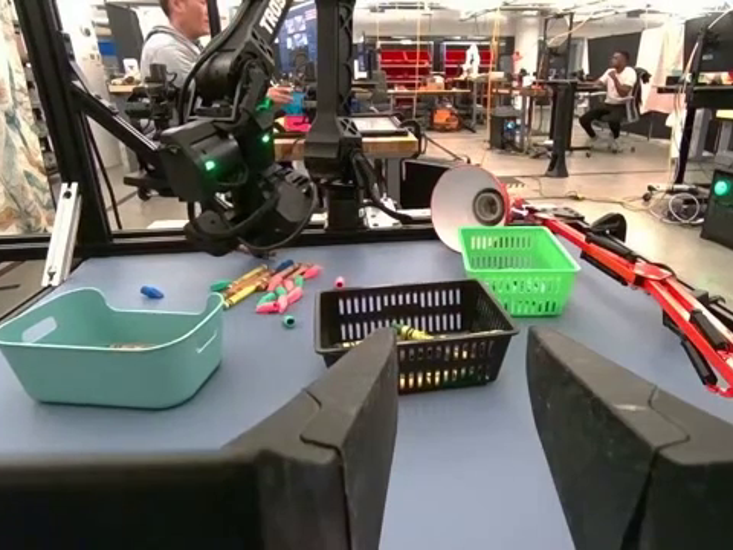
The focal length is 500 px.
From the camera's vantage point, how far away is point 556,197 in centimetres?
371.2

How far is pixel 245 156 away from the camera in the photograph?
56.4 centimetres

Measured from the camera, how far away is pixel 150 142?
712mm

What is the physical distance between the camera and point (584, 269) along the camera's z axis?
2.049 ft

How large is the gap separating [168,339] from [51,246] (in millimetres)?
332

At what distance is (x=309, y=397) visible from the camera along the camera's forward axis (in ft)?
0.24

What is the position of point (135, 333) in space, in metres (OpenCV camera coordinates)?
(-0.213, 0.055, 0.481)

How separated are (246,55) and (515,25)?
4.41 m

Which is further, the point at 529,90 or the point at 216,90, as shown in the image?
the point at 529,90

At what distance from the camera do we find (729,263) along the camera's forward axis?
9.358 ft

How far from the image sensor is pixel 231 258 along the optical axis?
0.72m

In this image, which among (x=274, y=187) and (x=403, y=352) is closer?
(x=403, y=352)

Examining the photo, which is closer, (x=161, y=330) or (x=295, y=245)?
(x=161, y=330)

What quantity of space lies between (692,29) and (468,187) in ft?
12.60

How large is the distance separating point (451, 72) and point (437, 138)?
0.58 metres

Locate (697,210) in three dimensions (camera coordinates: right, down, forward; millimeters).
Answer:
(2404, -473, 3375)

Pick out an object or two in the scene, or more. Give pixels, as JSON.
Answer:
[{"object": "black basket", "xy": [414, 336]}]

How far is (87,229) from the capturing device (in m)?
0.74
